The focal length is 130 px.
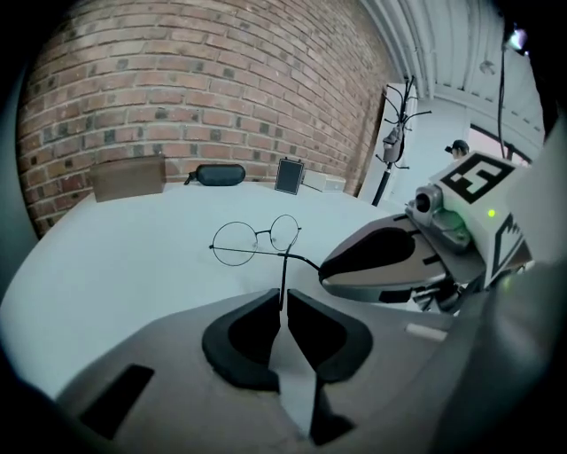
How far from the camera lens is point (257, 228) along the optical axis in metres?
0.241

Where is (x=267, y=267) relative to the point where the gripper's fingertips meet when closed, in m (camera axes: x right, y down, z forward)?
(-0.029, 0.003, 0.057)

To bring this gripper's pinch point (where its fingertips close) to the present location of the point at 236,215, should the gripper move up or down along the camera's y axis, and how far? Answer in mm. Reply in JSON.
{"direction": "up", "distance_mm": 71}

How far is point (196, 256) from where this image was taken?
0.151 m

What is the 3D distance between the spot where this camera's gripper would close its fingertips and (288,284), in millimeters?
47

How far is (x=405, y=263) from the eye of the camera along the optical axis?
0.258 ft

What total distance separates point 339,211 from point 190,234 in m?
0.425

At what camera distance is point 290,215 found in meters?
0.323

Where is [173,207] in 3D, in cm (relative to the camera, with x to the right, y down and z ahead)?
(-24.0, -3.6, 23.9)

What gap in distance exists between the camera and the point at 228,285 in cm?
13.1

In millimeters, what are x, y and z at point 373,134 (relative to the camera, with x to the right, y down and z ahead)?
(896, -900, 1048)

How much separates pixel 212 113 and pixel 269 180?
37.1 centimetres

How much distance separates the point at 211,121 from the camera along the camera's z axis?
354 millimetres

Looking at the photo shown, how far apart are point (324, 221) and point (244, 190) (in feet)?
0.894

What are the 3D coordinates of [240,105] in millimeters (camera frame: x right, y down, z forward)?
(-159, -431, 378)

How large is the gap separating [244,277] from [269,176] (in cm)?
55.6

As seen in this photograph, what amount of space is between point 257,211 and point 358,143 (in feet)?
3.785

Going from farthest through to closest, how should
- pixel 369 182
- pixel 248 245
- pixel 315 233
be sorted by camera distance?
pixel 369 182 → pixel 315 233 → pixel 248 245

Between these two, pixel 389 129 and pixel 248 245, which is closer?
pixel 248 245

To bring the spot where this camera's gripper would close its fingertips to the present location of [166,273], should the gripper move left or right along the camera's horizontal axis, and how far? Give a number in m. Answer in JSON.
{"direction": "left", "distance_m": 0.141}

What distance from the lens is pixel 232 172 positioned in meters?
0.408

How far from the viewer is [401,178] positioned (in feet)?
5.211

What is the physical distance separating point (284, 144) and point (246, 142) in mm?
192

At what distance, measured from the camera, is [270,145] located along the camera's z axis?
54.0 centimetres

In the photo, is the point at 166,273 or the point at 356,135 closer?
the point at 166,273

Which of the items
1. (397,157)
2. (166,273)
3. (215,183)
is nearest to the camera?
(166,273)

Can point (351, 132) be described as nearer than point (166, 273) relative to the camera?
No
